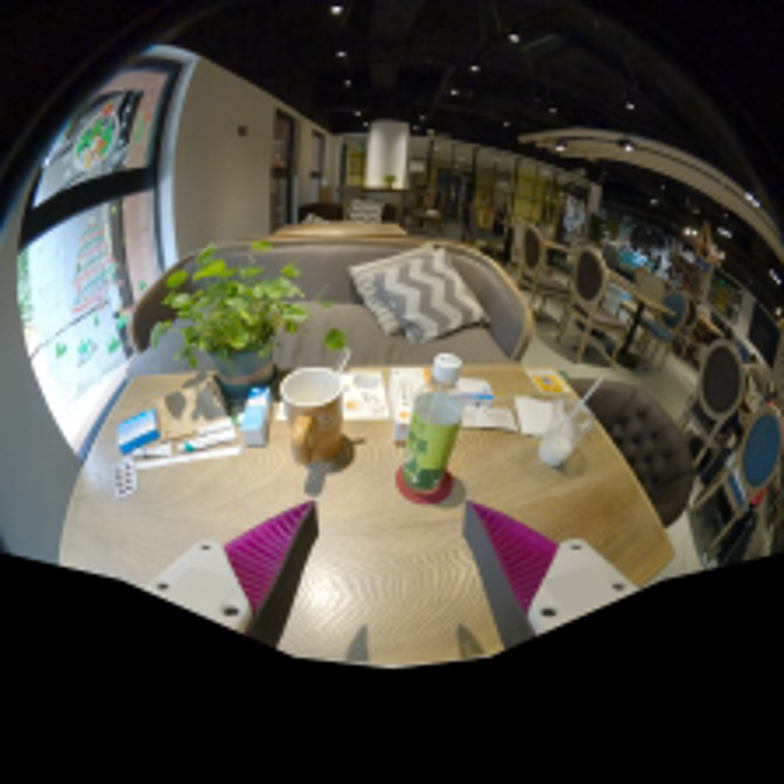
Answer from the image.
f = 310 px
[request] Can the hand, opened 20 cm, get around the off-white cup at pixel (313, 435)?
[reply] yes
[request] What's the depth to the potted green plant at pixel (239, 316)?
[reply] 45.2 cm
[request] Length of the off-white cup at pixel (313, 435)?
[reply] 14.7 cm
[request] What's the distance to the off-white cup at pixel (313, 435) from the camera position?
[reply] 41.6 cm
